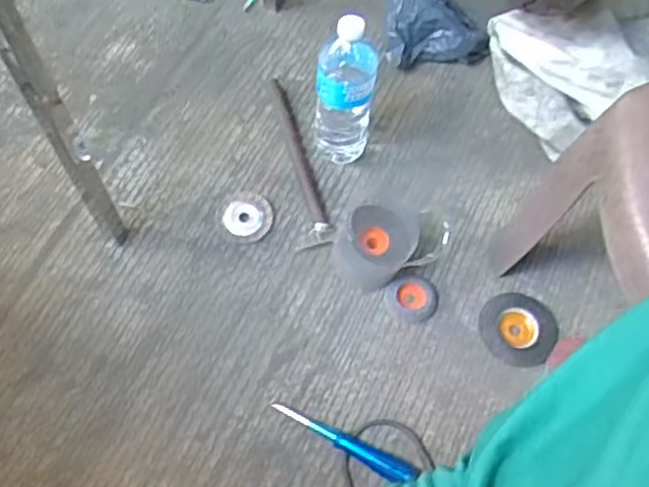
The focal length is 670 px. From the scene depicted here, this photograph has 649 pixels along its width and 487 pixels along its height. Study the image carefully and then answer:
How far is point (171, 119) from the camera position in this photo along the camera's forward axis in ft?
3.43

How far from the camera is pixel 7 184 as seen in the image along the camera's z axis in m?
1.00

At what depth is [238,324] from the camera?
0.92 m

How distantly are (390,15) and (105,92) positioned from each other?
465 millimetres

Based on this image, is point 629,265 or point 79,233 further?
point 79,233

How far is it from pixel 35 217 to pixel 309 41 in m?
0.52

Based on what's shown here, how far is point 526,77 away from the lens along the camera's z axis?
1028 mm

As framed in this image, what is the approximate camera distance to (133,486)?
82.6cm

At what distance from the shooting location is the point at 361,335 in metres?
0.91

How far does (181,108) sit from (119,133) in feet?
0.34

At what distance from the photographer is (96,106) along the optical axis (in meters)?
1.06

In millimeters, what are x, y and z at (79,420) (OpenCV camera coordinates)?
(-317, 228, 860)

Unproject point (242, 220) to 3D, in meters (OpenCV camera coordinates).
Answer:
(-0.119, -0.034, 0.975)

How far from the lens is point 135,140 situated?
1025 millimetres

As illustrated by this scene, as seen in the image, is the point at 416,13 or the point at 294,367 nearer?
the point at 294,367

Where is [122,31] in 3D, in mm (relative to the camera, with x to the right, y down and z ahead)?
(-341, -358, 1125)

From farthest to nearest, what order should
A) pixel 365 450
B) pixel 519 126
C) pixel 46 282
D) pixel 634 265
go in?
pixel 519 126 > pixel 46 282 > pixel 365 450 > pixel 634 265

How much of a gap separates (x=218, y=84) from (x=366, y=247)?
386 millimetres

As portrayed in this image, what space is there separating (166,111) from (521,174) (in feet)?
1.82

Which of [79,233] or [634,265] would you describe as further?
[79,233]

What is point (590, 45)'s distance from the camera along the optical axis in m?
1.00

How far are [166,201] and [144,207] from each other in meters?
0.03

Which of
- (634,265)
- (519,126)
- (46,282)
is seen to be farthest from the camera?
(519,126)
